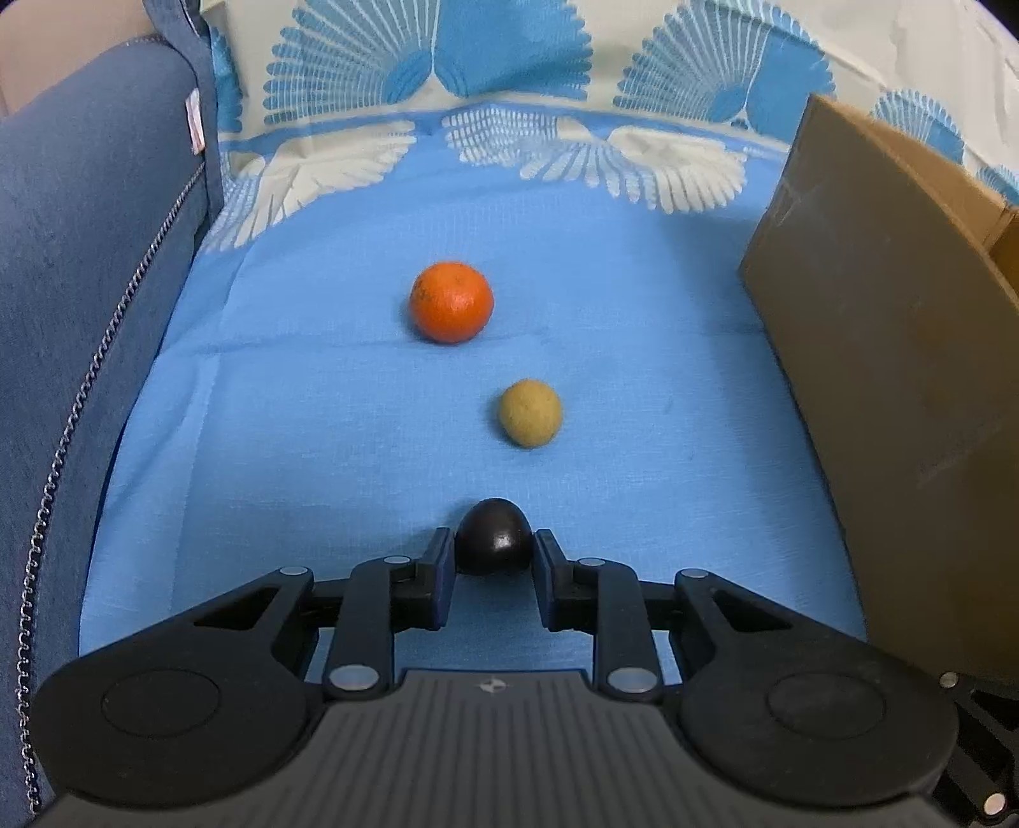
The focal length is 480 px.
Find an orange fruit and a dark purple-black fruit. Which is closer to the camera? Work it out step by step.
Orange fruit: at (451, 297), depth ≈ 20.7 cm
Dark purple-black fruit: at (493, 535), depth ≈ 14.1 cm
Compare the depths: 14.1 < 20.7
Answer: dark purple-black fruit
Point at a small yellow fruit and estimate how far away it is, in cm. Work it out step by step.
Location: (528, 406)
Endpoints: (513, 385), (549, 440)
Size in the image = √((549 - 513)² + (440 - 385)²) = 66 px
Real size ≈ 2.7 cm
Distance = focal length · real size / size in the image = 480 · 2.7 / 66 = 19.6 cm
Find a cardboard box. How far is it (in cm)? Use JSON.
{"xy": [883, 260], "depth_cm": 14.4}
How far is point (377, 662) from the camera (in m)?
0.06
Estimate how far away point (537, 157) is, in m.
0.32
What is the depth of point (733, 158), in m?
0.34
